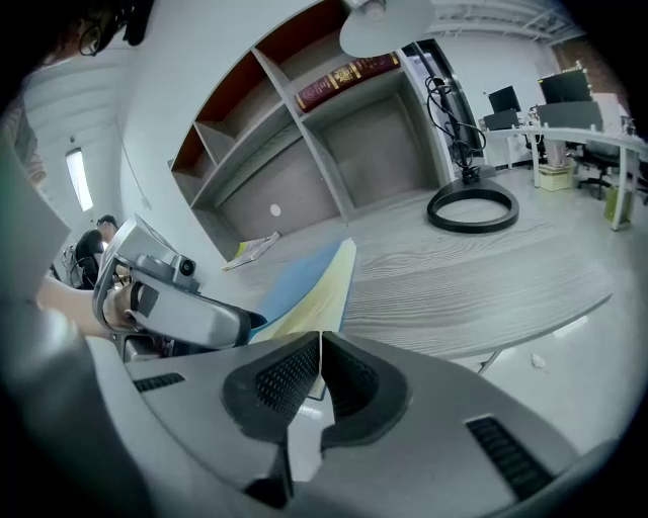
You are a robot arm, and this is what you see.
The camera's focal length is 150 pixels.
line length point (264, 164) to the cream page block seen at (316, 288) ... 0.525 m
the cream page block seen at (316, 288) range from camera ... 0.208 m
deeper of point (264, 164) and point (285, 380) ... point (264, 164)
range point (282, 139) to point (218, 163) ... 0.230 m
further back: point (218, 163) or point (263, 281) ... point (218, 163)
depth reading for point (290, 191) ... 0.538 m
